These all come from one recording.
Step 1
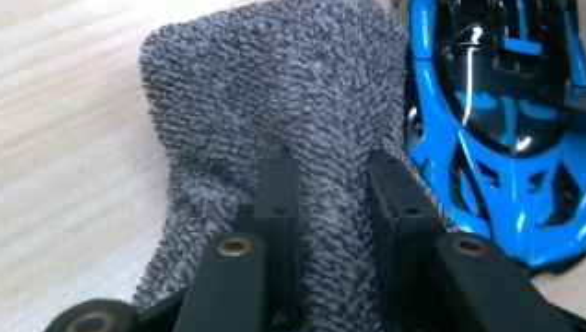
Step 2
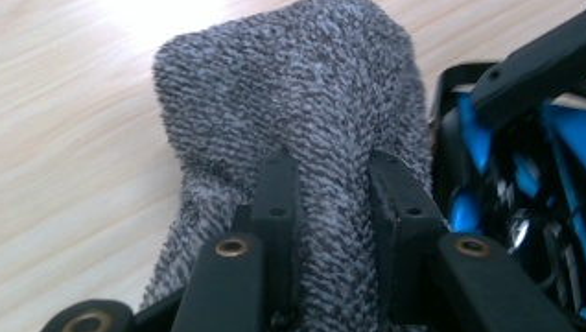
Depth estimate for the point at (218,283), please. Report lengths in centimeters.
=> The depth of the point at (218,283) is 5.9 cm.
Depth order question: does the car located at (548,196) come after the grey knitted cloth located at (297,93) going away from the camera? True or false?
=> true
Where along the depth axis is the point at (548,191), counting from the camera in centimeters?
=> Relative to the camera, the point at (548,191) sits at a depth of 11.8 cm.
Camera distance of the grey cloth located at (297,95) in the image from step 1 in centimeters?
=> From the lens, the grey cloth located at (297,95) in the image from step 1 is about 8.8 cm away.
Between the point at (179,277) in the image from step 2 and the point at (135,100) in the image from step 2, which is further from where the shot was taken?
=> Looking at the point at (135,100) in the image from step 2 and the point at (179,277) in the image from step 2, the one further back is the point at (135,100) in the image from step 2.
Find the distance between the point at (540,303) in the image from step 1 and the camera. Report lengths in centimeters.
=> The z-distance from the camera to the point at (540,303) in the image from step 1 is 5.4 cm.
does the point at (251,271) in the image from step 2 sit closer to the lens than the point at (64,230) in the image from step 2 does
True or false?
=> true
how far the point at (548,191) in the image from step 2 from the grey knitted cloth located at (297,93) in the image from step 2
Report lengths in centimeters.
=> A string stretched from the point at (548,191) in the image from step 2 to the grey knitted cloth located at (297,93) in the image from step 2 would measure 8.4 cm.
